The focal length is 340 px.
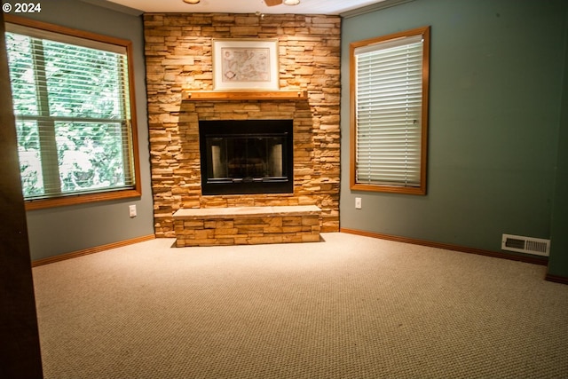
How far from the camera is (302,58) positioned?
4.13 meters

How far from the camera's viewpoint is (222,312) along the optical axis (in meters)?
2.29

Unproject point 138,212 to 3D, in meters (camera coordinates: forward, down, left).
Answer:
(4.06, 0.27, 1.72)

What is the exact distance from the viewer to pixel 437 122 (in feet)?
11.7

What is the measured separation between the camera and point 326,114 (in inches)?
166

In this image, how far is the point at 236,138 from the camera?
4.18 meters

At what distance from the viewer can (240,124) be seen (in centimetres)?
414

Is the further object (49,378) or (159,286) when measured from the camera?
(159,286)

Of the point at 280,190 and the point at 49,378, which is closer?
the point at 49,378

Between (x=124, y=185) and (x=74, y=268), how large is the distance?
3.63 feet

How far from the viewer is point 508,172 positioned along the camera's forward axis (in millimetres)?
3178

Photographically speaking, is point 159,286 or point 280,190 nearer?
point 159,286

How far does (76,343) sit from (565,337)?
107 inches

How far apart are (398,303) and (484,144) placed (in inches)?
74.6

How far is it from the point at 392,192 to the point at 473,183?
824 mm

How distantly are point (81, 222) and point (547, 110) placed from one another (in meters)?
4.53

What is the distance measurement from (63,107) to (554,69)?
450cm

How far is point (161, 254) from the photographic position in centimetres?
361

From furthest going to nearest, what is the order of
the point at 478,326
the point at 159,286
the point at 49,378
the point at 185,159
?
the point at 185,159
the point at 159,286
the point at 478,326
the point at 49,378

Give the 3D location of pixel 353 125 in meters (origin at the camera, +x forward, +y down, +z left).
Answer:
(4.16, -0.77, -0.84)

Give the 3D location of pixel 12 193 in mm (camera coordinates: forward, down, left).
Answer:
(663, 9, 522)

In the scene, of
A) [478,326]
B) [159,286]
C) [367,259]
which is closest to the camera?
[478,326]

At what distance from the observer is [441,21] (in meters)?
3.44
